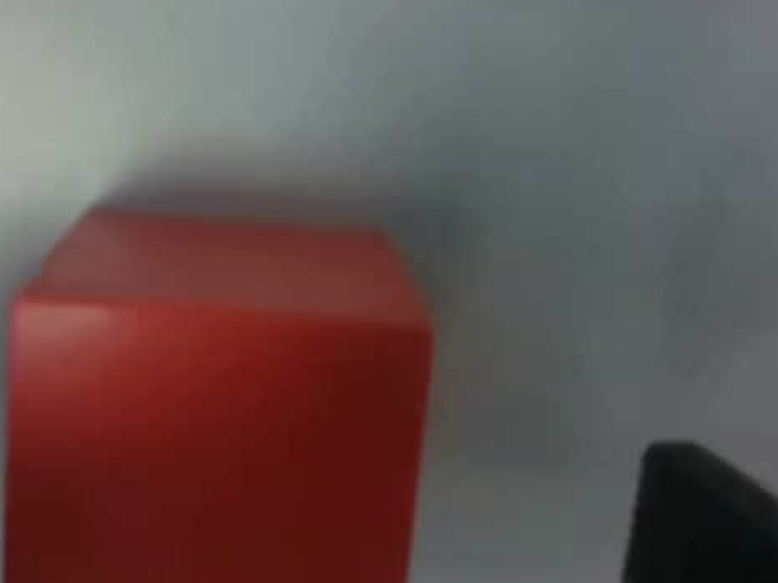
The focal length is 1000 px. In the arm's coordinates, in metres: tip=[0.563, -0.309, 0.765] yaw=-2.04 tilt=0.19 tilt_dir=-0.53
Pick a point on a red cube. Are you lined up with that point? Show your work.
Red cube: pixel (223, 351)
Going straight down, the gripper lands at: (289, 512)
Error right in the picture ~ -0.007 m
Error up in the picture ~ 0.025 m
Picture right, in the arm's axes = (cos(yaw), sin(yaw)) = (cos(-2.04), sin(-2.04)) = (-0.452, -0.892)
Picture up, in the arm's axes = (-sin(yaw), cos(yaw)) = (0.892, -0.452)
Move = error right * picture right + error up * picture up = -0.007 * (-0.452, -0.892) + 0.025 * (0.892, -0.452) = (0.025, -0.005) m
Goal = tip + move = (0.563, -0.309) + (0.025, -0.005) = (0.588, -0.314) m
Length of the move = sqrt(0.025**2 + (-0.005)**2) = 0.025 m
Lined up (within 0.02 m)? 0.025 >= 0.02, so no
